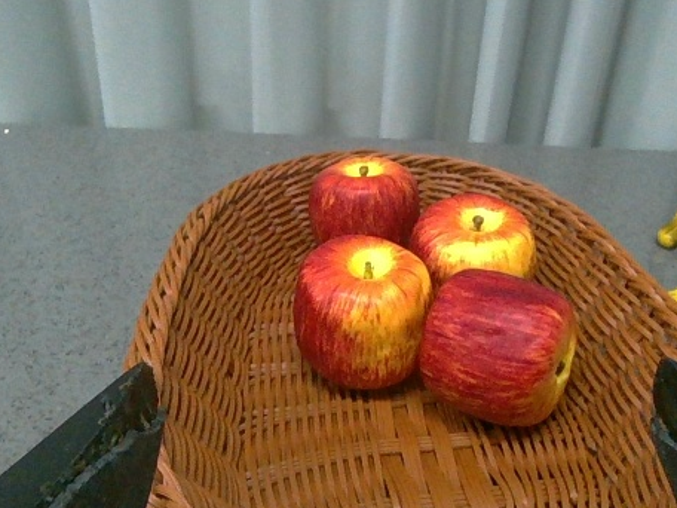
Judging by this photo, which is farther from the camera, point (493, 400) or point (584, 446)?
point (584, 446)

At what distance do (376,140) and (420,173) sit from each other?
246 mm

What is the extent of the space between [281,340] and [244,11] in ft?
1.39

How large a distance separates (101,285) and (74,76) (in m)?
0.40

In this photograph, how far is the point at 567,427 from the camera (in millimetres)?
277

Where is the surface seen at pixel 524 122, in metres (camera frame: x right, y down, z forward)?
(0.212, -0.150, 0.670)

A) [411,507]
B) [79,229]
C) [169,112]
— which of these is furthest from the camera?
[169,112]

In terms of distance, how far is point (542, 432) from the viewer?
0.27 m

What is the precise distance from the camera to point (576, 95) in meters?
0.62

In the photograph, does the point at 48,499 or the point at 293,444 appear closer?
the point at 48,499

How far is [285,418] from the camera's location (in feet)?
0.91

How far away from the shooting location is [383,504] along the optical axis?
0.785ft

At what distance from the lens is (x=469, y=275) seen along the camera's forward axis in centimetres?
27.0

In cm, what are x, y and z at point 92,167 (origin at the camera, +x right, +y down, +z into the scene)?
(-23.3, -8.2, 55.9)

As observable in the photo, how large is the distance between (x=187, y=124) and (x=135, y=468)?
63.7 cm

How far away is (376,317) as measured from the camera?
0.26 m

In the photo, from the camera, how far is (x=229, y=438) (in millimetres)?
255

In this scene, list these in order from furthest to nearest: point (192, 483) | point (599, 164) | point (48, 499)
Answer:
point (599, 164)
point (192, 483)
point (48, 499)

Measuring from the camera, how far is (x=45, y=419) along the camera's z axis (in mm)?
291

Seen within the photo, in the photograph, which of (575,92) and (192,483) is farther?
(575,92)

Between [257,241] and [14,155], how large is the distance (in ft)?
1.15

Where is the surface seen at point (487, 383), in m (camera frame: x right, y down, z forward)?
(0.061, 0.053, 0.244)

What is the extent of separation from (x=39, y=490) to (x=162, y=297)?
8.17 inches
